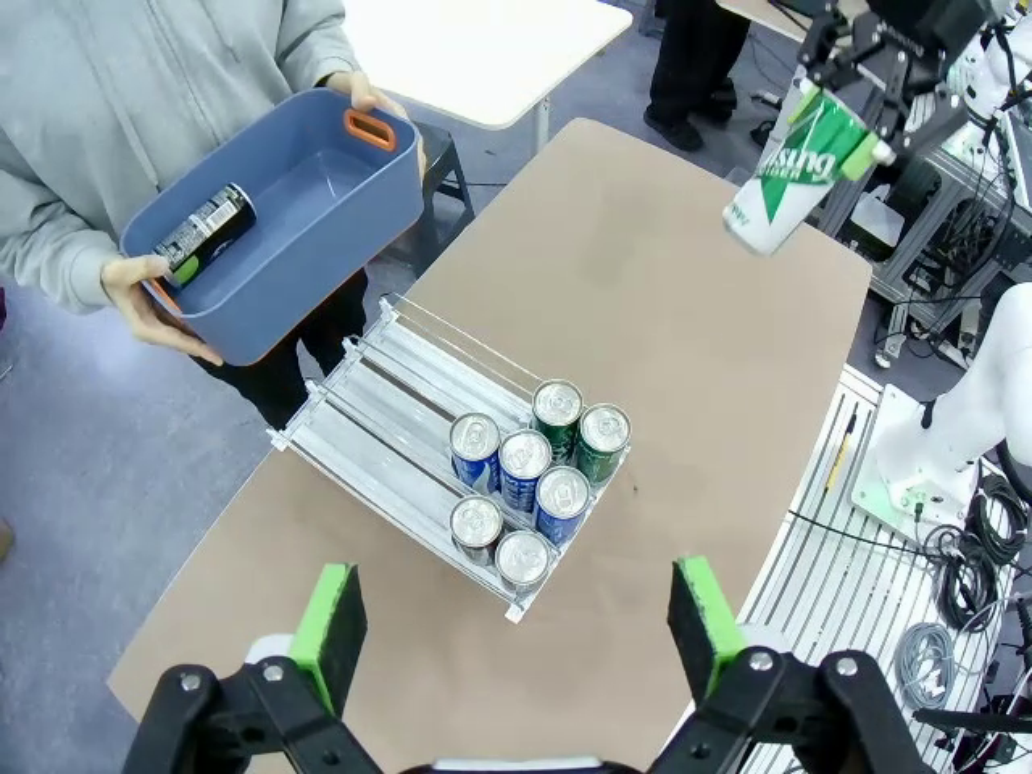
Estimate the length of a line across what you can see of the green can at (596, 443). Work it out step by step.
Actual span ≈ 4.6 cm
Opposite edges: (578, 440), (624, 448)
Span in pixels = √((624 − 578)² + (448 − 440)²) = 47 px
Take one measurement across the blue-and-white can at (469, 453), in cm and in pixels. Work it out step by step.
Actual span ≈ 4.4 cm
Opposite edges: (452, 453), (497, 453)
Span in pixels = 497 − 452 = 45 px
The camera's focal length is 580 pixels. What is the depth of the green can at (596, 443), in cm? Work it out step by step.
Distance = focal length × actual span ÷ span in pixels = 580 × 4.6 ÷ 47 = 56.8 cm
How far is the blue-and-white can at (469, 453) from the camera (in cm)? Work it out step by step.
Distance = focal length × actual span ÷ span in pixels = 580 × 4.4 ÷ 45 = 56.7 cm
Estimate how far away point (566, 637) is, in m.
0.614
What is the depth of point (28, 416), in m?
1.643
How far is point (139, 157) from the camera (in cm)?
48.5
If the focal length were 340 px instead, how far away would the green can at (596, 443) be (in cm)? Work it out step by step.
Distance = focal length × actual span ÷ span in pixels = 340 × 4.6 ÷ 47 = 33.3 cm
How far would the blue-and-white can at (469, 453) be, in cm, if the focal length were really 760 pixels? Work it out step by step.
Distance = focal length × actual span ÷ span in pixels = 760 × 4.4 ÷ 45 = 74.3 cm
